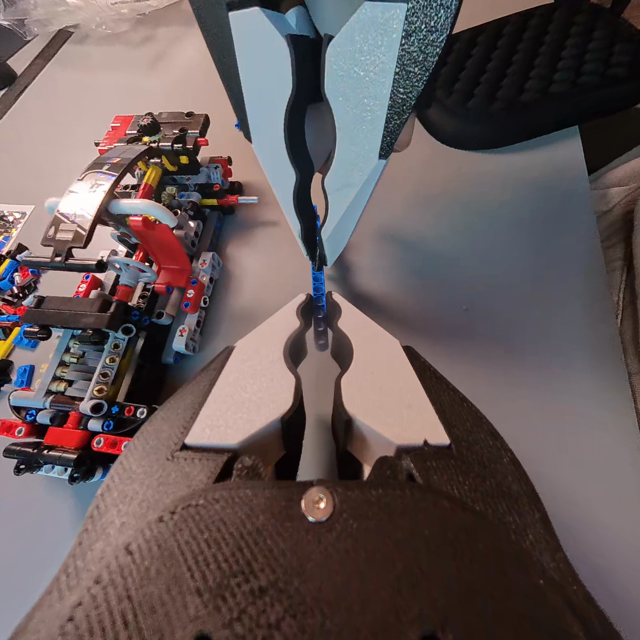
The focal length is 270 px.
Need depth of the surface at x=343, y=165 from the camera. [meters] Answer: 0.11
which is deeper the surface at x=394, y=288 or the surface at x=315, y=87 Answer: surface at x=394, y=288
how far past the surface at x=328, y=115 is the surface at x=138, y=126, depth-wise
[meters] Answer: 0.03
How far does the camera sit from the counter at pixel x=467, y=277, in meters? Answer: 0.17
